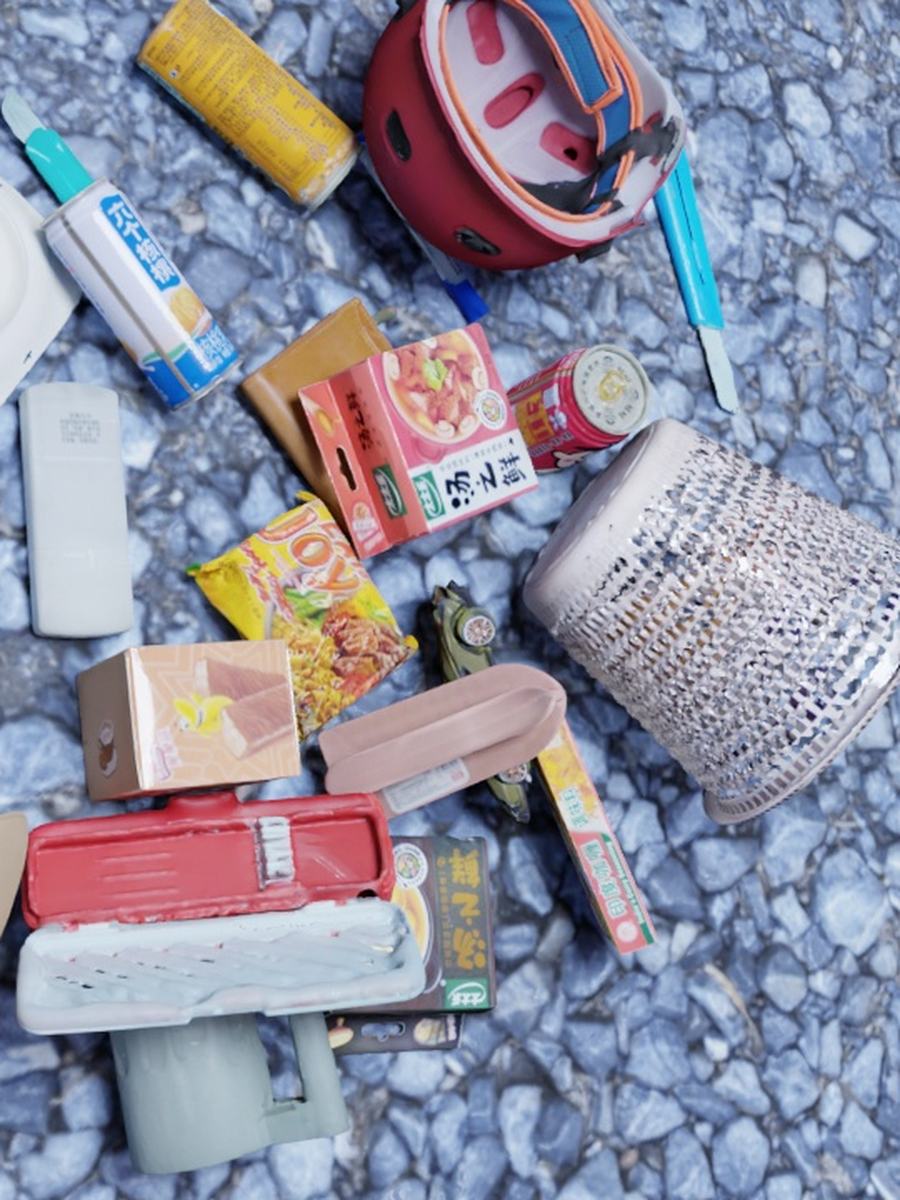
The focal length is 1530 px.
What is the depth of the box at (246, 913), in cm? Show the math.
Opposite edges: (16, 970), (414, 931)
True size parallel to the image plane: about 20.8 cm
Size in pixels = sqrt((414 - 16)^2 + (970 - 931)^2) = 400 px
Distance = focal length * true size / size in pixels = 1530 * 20.8 / 400 = 79.6 cm
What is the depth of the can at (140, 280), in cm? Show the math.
Opposite edges: (70, 200), (207, 392)
True size parallel to the image plane: about 14.0 cm
Size in pixels = sqrt((207 - 70)^2 + (392 - 200)^2) = 236 px
Distance = focal length * true size / size in pixels = 1530 * 14.0 / 236 = 90.8 cm
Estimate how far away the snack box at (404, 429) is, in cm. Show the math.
Opposite edges: (317, 476), (507, 400)
True size parallel to the image plane: about 12.7 cm
Size in pixels = sqrt((507 - 317)^2 + (476 - 400)^2) = 205 px
Distance = focal length * true size / size in pixels = 1530 * 12.7 / 205 = 94.8 cm
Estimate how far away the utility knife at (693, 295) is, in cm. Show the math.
Opposite edges: (677, 161), (732, 412)
True size parallel to the image plane: about 19.0 cm
Size in pixels = sqrt((732 - 677)^2 + (412 - 161)^2) = 257 px
Distance = focal length * true size / size in pixels = 1530 * 19.0 / 257 = 113.1 cm
